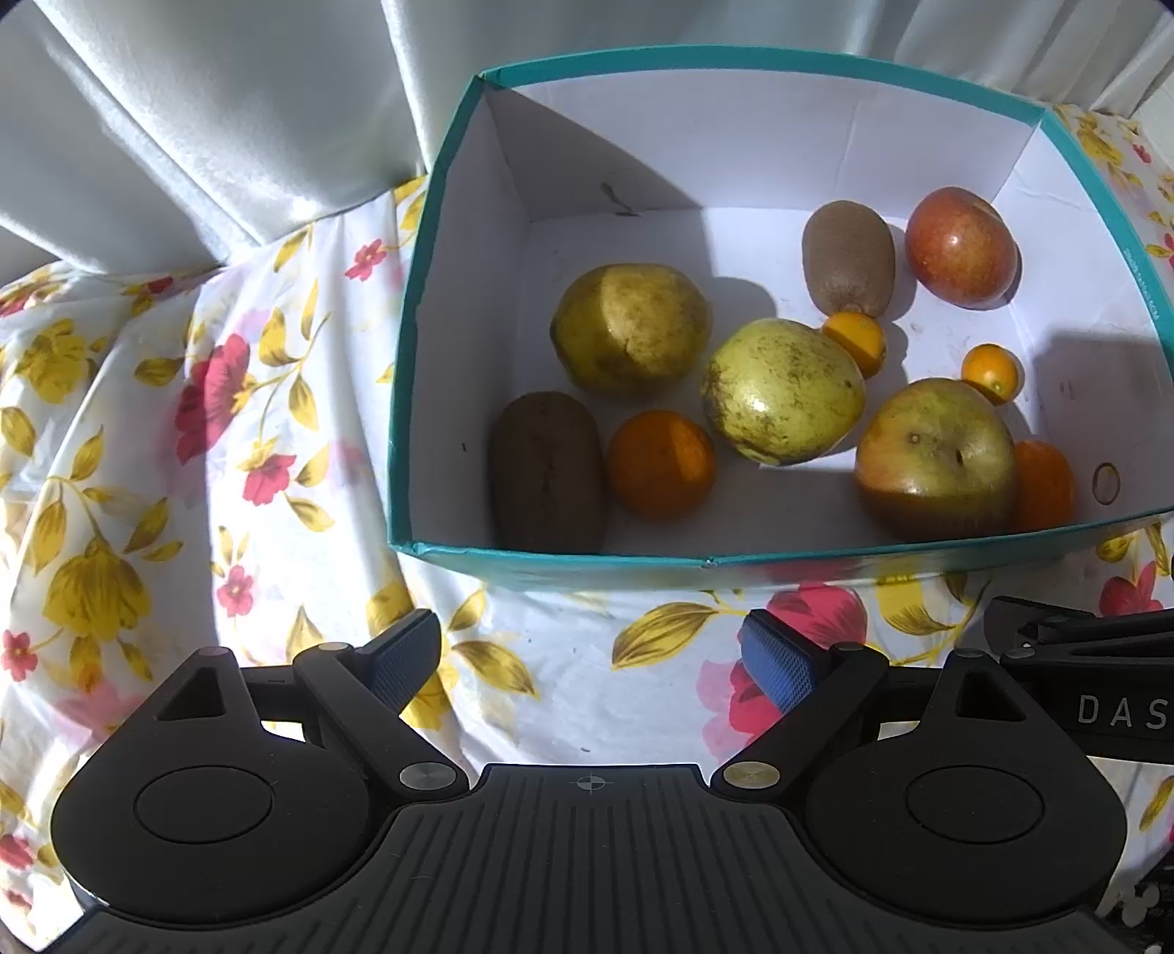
### Trimming one side off the image so that the floral cloth seen at (193, 432) stays in, which side goes, the left or right?
right

### Suppose the image were accidentally flipped horizontally. Would the brown kiwi seen at (850, 256) then show up to the left or right of the small orange fruit seen at (662, 468)?
left

### Would shoving the red apple seen at (960, 246) rightward bring it closer to the middle of the picture?
no

### Does the left half of the photo contain more or less of the floral cloth seen at (193, 432) than the right half?
more

### If this image were displayed mirrored, would the red apple seen at (960, 246) show up on the right or left half?
left

